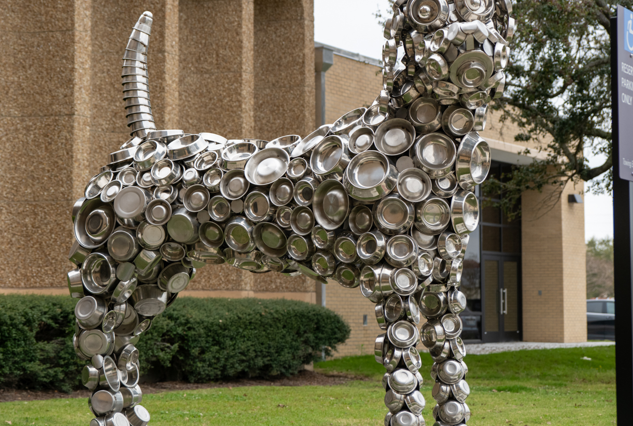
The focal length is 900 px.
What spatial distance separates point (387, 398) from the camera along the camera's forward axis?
16.7ft

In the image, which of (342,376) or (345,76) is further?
(345,76)

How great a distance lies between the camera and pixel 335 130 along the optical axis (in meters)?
5.48

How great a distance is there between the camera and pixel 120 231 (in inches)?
237

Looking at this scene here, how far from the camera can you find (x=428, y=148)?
5198 millimetres

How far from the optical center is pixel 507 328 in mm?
29524

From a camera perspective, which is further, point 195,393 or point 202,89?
point 202,89

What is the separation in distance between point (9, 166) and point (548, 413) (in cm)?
951

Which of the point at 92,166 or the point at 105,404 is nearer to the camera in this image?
the point at 105,404

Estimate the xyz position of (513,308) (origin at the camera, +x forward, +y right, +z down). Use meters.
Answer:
(29.93, 6.54, 3.18)

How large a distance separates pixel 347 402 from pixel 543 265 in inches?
719

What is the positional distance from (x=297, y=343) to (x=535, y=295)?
50.0ft

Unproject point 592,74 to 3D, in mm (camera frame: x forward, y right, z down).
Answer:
(15675, 4778, -2400)

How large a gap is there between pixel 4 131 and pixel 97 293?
9.92m

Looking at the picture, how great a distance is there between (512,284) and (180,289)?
24.7 metres

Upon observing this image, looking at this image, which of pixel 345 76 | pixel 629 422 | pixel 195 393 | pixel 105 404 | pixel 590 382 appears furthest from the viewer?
pixel 345 76

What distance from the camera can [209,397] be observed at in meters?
13.2

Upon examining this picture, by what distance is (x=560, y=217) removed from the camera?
29.1 m

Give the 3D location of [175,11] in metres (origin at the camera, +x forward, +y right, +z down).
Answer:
(16.55, -2.60, -3.73)

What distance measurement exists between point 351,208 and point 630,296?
1751 mm

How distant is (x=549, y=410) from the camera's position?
11644 mm

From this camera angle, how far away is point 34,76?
15018 mm

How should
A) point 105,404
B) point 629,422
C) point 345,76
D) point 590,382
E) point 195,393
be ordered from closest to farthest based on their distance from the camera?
point 629,422 < point 105,404 < point 195,393 < point 590,382 < point 345,76
